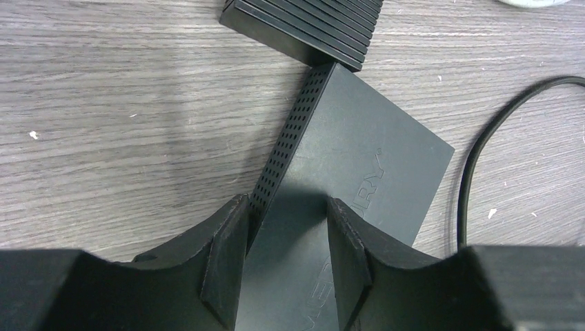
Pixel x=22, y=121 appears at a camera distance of 0.11 m.
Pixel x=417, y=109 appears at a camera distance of 0.20 m.
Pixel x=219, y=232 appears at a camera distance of 0.10 m.
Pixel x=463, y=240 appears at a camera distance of 0.23 m.
